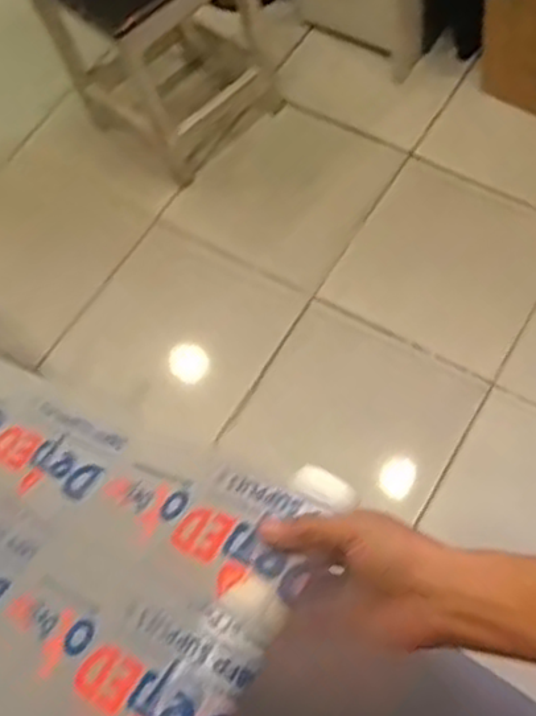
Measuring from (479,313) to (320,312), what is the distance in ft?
0.996

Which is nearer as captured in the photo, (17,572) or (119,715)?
(119,715)

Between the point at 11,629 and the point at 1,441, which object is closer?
the point at 11,629

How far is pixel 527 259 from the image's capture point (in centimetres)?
151.7

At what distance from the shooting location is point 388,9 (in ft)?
5.454

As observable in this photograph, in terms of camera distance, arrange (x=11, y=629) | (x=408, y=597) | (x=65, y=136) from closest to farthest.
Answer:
(x=408, y=597), (x=11, y=629), (x=65, y=136)

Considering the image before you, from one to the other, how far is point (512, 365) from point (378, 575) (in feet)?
3.523

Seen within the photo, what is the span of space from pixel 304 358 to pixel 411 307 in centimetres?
22.8

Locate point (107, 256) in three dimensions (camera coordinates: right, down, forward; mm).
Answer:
(-306, -202, 1711)

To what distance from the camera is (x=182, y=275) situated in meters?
1.673

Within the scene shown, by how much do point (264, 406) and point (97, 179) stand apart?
23.18 inches

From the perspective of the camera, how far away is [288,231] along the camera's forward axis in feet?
5.388

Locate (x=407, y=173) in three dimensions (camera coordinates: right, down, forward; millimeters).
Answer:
(284, -371, 1641)

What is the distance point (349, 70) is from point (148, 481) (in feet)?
4.646

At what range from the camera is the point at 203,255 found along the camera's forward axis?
1663 mm

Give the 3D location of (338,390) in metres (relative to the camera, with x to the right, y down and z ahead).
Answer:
(0.142, 0.061, 1.599)

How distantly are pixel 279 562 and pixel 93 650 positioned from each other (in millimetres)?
131

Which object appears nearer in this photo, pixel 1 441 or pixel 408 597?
pixel 408 597

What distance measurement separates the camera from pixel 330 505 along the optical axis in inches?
21.83

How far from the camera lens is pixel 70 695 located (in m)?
0.545

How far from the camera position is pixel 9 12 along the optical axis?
1.840 meters

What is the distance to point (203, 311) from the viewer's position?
164.8 centimetres

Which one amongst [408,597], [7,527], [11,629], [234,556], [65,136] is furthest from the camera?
[65,136]
